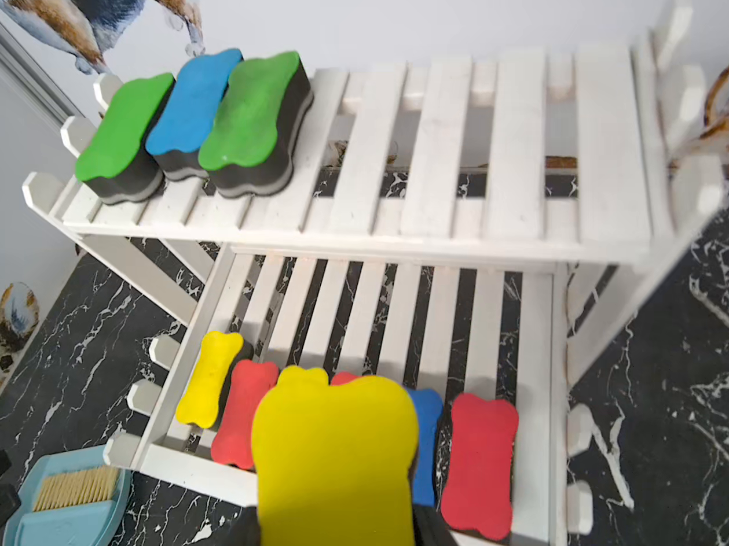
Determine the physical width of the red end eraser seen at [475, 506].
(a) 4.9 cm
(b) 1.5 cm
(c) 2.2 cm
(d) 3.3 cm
d
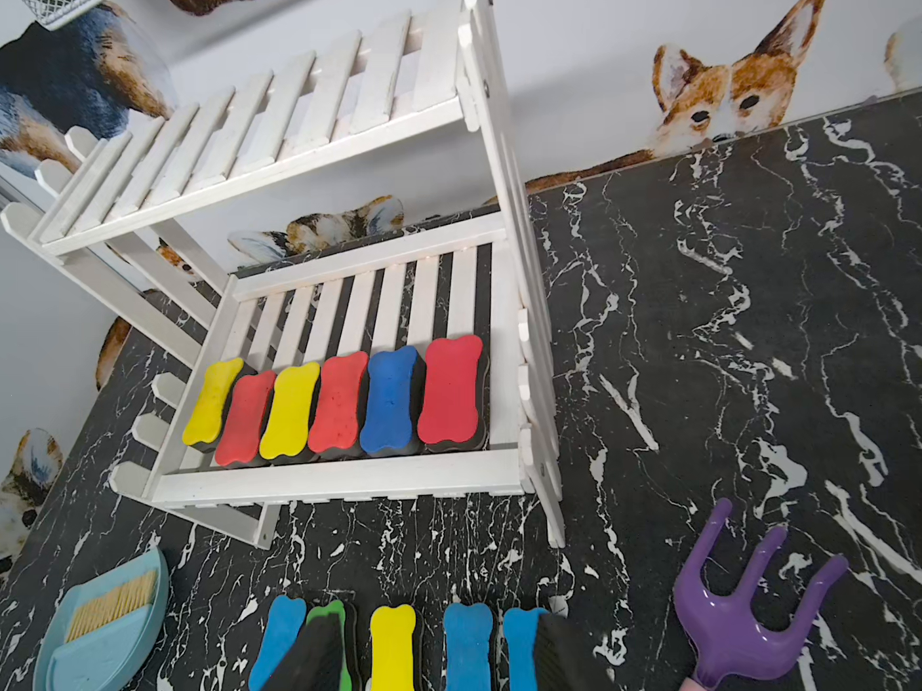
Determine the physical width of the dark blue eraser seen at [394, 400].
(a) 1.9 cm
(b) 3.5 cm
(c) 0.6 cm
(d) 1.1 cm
b
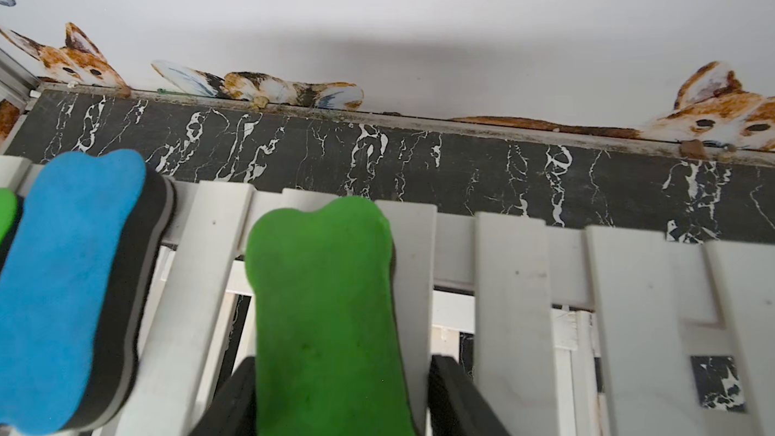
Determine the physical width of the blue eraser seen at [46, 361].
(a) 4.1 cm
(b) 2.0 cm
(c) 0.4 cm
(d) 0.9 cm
a
